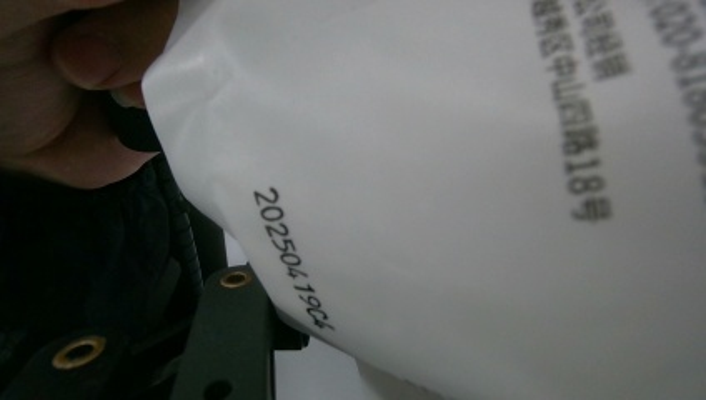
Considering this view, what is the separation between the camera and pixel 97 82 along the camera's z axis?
10.3 centimetres

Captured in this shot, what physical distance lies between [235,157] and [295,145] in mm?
13

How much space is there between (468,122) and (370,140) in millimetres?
14

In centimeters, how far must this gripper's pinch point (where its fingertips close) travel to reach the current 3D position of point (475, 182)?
6.3

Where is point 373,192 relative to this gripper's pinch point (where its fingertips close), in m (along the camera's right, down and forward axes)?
(-0.005, -0.008, -0.055)

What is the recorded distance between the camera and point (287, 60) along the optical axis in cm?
5.9

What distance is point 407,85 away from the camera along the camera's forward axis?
5.2 centimetres

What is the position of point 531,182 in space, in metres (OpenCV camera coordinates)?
(0.024, -0.002, 0.048)

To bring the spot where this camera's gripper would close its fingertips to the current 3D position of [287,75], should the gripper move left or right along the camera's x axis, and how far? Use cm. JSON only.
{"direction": "left", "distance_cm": 1.9}

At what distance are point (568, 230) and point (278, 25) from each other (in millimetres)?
54

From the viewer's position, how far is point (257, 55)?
0.199 ft

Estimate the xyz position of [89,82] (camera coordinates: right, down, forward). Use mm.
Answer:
(-75, -33, 103)

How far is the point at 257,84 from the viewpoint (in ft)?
0.199

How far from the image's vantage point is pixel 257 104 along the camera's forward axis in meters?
0.061

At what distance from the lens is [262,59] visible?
0.198 feet

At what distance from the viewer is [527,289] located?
2.07 inches

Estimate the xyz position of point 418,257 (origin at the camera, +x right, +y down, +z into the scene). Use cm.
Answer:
(1.0, 0.9, 5.7)

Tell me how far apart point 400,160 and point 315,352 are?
0.680 ft

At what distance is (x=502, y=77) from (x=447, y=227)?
0.022 metres

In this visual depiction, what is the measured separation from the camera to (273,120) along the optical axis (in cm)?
6.1

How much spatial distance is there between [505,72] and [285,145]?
0.035 metres
